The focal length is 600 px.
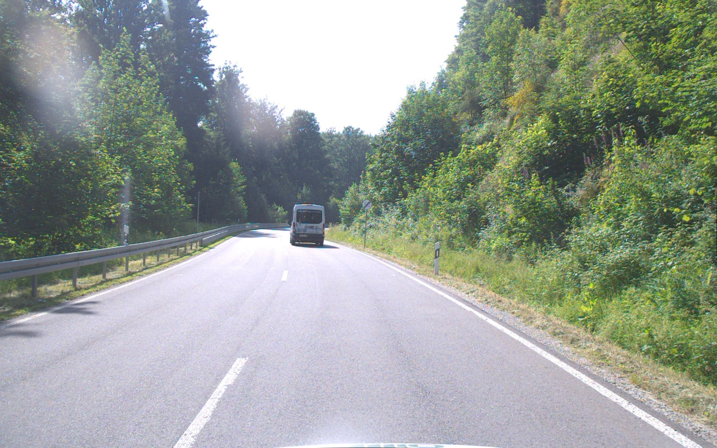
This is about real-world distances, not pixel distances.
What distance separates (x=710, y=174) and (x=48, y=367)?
13.0 m

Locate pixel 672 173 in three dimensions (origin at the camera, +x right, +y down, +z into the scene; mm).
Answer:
(6624, -971, 12986)

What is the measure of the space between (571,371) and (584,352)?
111 cm

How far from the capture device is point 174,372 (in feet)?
20.6

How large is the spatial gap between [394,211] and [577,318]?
32.5 metres

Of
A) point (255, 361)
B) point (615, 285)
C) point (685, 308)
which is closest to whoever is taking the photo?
point (255, 361)

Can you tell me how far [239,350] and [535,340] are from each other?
3.86m

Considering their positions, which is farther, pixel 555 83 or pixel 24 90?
pixel 555 83

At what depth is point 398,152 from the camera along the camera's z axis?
49.0 m

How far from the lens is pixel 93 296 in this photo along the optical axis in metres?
12.3

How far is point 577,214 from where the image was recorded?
61.3ft

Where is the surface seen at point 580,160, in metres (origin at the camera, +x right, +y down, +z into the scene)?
(7.69, -2.03, 21.47)

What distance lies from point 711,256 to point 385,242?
83.2ft

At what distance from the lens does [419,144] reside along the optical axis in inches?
1875

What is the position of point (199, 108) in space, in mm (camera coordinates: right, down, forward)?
(-21691, -14018, 79300)

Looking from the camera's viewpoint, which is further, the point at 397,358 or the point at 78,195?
the point at 78,195

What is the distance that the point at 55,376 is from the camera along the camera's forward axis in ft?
19.6

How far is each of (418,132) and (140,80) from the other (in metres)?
23.3

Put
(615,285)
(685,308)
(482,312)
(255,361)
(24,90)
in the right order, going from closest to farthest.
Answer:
(255,361) → (685,308) → (482,312) → (615,285) → (24,90)

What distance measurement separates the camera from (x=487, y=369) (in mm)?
6342

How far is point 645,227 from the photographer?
1363 centimetres

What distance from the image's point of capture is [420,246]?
89.9 ft
